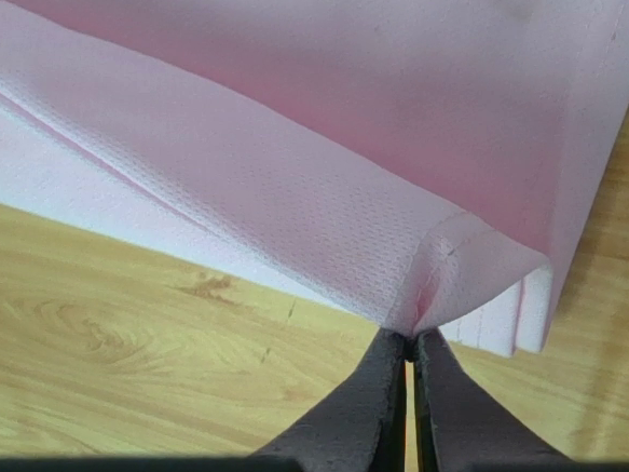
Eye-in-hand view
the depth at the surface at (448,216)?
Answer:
16.2 cm
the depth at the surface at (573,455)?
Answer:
23.9 cm
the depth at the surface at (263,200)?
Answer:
19.1 cm
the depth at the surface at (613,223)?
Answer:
18.9 cm
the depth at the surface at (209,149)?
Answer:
20.6 cm
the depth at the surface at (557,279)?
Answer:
20.4 cm
